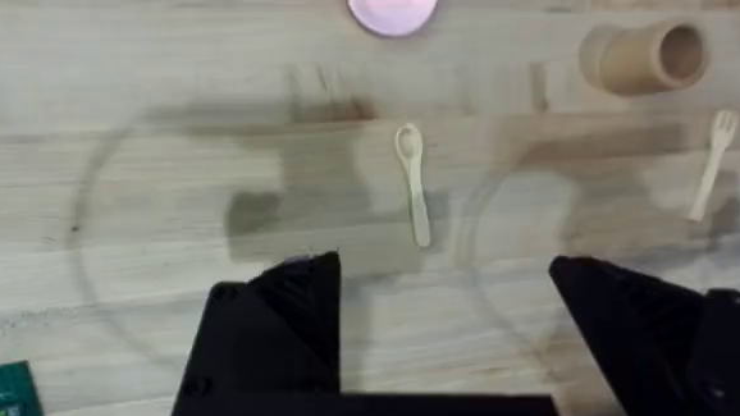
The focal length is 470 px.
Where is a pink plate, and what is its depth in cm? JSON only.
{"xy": [392, 18], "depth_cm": 38.3}
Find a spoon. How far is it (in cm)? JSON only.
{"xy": [410, 142], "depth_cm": 41.1}
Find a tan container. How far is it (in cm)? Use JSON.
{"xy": [648, 59], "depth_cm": 38.6}
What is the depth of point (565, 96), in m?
0.43
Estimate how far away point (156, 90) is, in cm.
36.5
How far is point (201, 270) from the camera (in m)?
0.40
